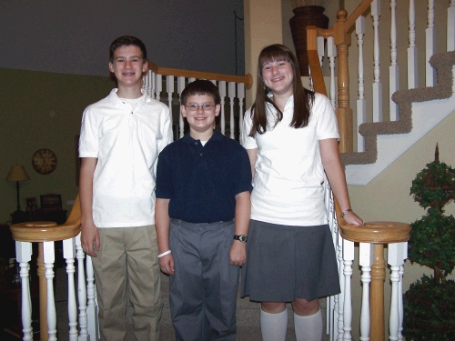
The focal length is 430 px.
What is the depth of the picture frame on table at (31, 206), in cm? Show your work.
Edge pixels: (31, 197), (31, 214)
Physical size ≈ 25.7 cm
Size in the image = 214 − 197 = 17 px
Distance = focal length × physical size ÷ size in the image = 430 × 25.7 ÷ 17 = 650.1 cm
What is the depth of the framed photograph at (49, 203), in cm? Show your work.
Edge pixels: (40, 202), (62, 202)
Physical size ≈ 34.1 cm
Size in the image = 62 − 40 = 22 px
Distance = focal length × physical size ÷ size in the image = 430 × 34.1 ÷ 22 = 666.5 cm
